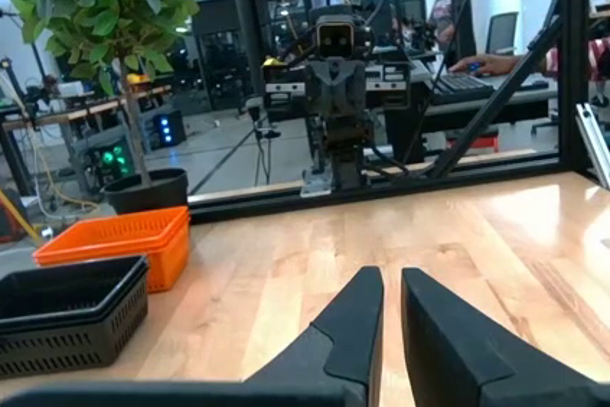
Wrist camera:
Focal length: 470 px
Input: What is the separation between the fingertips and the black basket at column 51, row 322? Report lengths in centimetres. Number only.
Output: 39.5
